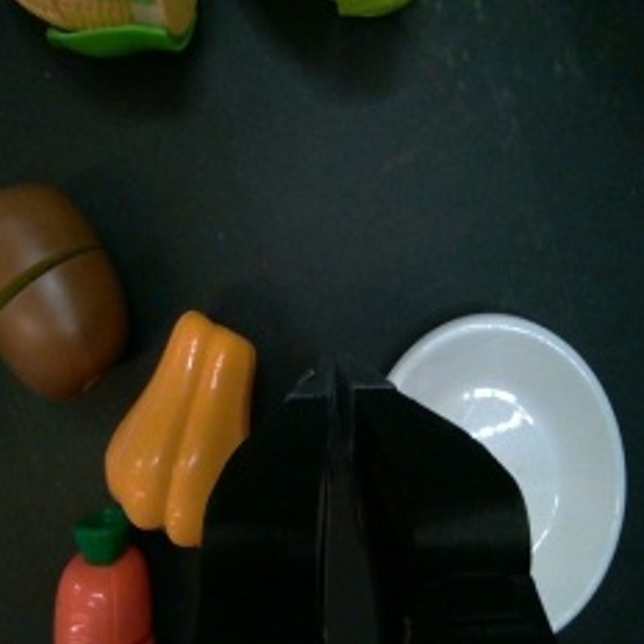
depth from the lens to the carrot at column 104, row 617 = 15.3 centimeters
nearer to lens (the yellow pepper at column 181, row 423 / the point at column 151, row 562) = The yellow pepper at column 181, row 423
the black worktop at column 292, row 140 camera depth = 17.4 centimeters
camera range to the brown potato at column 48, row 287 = 13.8 centimeters
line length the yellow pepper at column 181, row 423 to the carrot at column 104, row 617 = 6.2 centimeters
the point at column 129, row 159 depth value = 17.7 centimeters
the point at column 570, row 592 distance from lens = 16.5 centimeters
